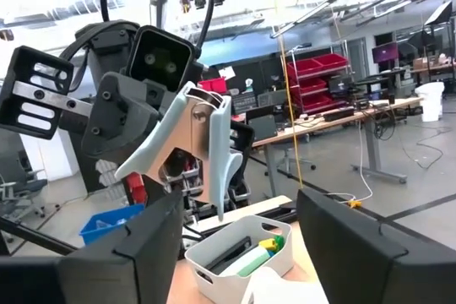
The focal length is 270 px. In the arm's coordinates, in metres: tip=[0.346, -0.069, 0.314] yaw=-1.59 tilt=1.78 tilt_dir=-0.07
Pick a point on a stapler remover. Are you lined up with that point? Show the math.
Stapler remover: at (187, 144)
Going straight down, the gripper lands at: (240, 200)
Offset right in the image ≈ -0.015 m
Offset up in the image ≈ 0.009 m
Image right, in the arm's axes = (cos(yaw), sin(yaw)) = (cos(-1.59), sin(-1.59)) = (-0.019, -1.000)
Image up, in the arm's axes = (-sin(yaw), cos(yaw)) = (1.000, -0.019)
Move = offset right × image right + offset up × image up = -0.015 × (-0.019, -1.000) + 0.009 × (1.000, -0.019) = (0.009, 0.015) m
Target = tip + move = (0.346, -0.069) + (0.009, 0.015) = (0.355, -0.054) m
Length of the move = √(0.009² + 0.015²) = 0.017 m
Lined up (within 0.02 m)? 0.017 < 0.02, so yes
